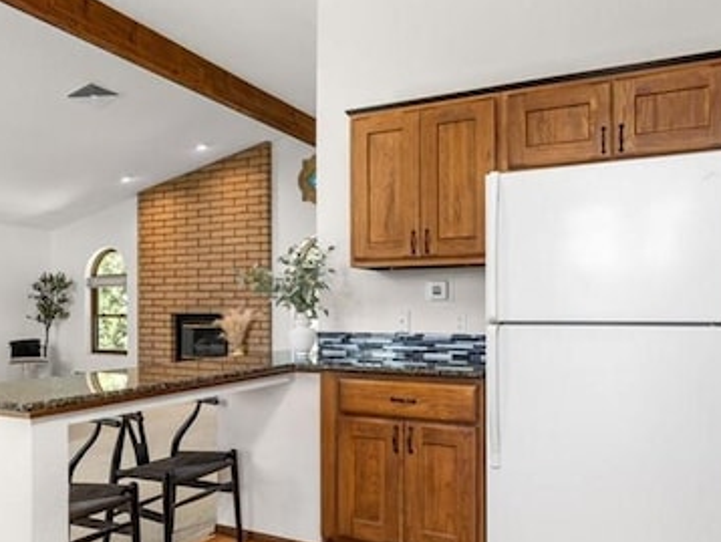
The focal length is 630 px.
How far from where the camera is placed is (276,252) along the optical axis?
25.0 feet

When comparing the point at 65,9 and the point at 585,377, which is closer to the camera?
the point at 585,377

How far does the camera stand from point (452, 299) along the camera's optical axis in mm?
3100

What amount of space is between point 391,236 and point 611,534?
154 cm

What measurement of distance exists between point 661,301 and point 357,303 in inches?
62.6

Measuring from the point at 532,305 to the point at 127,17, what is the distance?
10.5ft

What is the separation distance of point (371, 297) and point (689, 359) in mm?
1615

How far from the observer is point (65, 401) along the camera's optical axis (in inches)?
68.7

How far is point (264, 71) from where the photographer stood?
525 cm

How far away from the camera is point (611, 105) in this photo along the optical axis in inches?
99.6

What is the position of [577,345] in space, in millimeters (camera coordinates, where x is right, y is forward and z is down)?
(758, 2195, 267)

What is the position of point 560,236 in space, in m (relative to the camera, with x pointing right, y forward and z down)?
(0.71, 2.25, -0.11)

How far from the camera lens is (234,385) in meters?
2.55

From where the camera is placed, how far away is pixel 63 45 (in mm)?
4769

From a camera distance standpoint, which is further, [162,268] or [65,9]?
[162,268]

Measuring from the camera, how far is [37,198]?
7.92 metres

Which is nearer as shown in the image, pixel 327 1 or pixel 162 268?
pixel 327 1

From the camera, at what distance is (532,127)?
8.76ft

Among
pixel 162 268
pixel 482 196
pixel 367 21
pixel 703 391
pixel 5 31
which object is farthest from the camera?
pixel 162 268

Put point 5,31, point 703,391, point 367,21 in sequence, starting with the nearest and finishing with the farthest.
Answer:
point 703,391 → point 367,21 → point 5,31

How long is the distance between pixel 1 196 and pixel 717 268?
25.8 ft

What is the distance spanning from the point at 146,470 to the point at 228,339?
4.87 metres

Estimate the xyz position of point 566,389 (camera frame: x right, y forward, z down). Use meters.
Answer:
(0.73, 2.20, 0.43)
